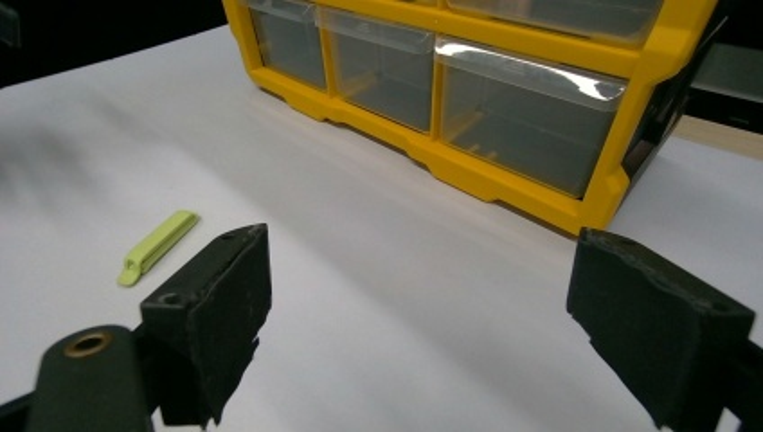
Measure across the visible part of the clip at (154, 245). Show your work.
True size ≈ 6.4 cm
Edge pixels: (117, 282), (190, 211)
Size in the image = √((190 - 117)² + (282 - 211)²) = 102 px
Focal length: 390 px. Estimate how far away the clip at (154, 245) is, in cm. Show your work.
Depth = focal length × true size / size in the image = 390 × 6.4 / 102 = 24.5 cm
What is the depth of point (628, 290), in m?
0.08
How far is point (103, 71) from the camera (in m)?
0.51
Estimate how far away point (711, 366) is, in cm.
6.3
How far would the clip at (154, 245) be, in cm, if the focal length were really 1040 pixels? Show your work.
Depth = focal length × true size / size in the image = 1040 × 6.4 / 102 = 65.3 cm
